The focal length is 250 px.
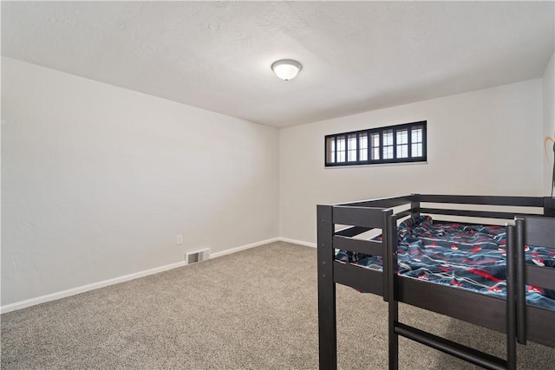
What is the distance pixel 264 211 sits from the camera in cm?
462

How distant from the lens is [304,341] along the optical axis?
175 centimetres

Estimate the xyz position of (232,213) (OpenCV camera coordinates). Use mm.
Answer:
(-724, 464, 4070)

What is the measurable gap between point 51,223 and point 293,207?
3356 millimetres

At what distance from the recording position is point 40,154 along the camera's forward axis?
237 cm

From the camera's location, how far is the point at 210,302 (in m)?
2.33

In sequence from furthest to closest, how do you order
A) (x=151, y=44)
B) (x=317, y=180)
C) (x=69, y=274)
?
(x=317, y=180), (x=69, y=274), (x=151, y=44)

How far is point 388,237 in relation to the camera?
107 centimetres

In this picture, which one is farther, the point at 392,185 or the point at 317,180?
the point at 317,180

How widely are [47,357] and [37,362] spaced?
0.16 ft

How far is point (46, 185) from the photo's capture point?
2398 millimetres

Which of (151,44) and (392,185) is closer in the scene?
(151,44)

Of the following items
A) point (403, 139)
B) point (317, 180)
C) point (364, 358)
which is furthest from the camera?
point (317, 180)

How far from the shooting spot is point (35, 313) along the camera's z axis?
2.17m

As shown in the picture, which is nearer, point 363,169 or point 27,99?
point 27,99

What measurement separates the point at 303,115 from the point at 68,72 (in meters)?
2.89

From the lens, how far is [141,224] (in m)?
3.04

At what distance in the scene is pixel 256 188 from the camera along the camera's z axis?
4.47 meters

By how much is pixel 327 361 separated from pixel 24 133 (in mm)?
3068

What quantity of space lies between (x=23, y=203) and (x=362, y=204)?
9.59 ft

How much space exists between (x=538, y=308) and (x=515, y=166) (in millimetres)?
2565

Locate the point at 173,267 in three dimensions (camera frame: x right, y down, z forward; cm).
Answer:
(-137, 108, 330)

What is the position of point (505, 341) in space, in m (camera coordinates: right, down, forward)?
(1.59, 1.10, 1.76)
